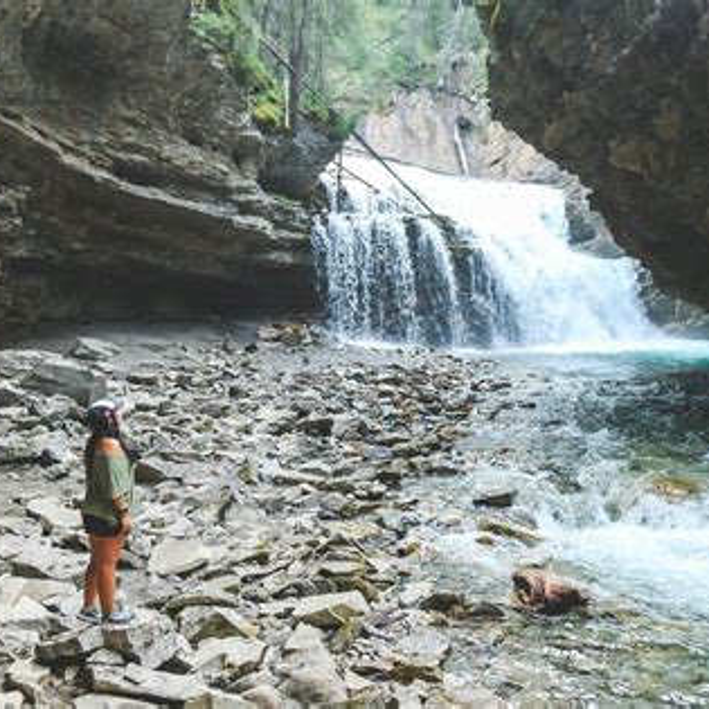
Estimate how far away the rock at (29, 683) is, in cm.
391.6
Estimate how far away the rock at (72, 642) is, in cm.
418.4
